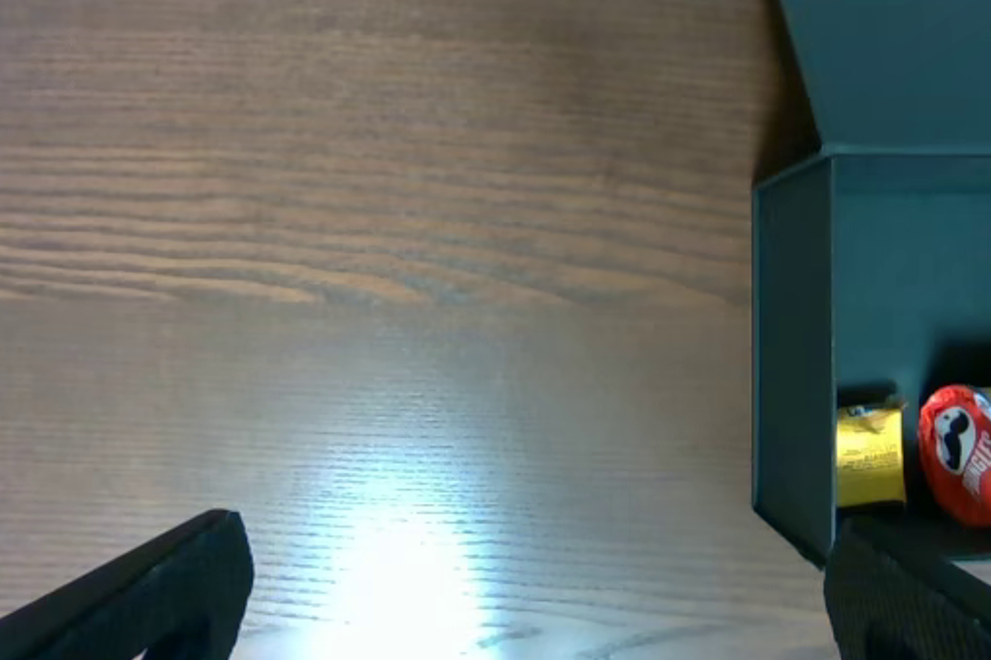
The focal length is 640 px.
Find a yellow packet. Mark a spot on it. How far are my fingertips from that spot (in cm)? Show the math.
Where the fingertips would meet: pixel (528, 548), depth ≈ 9.5 cm
Yellow packet: pixel (869, 423), depth ≈ 32.8 cm
Forward = object depth - fingertip depth = 32.8 - 9.5 = 23.3 cm
Right of the fingertips ≈ 17.5 cm
Down from the fingertips ≈ 1.8 cm
Total distance = √(forward² + right² + down²) = √(23.3² + 17.5² + 1.8²) = 29.2 cm
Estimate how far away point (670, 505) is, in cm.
35.2
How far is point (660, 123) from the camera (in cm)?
34.4
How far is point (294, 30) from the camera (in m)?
0.335
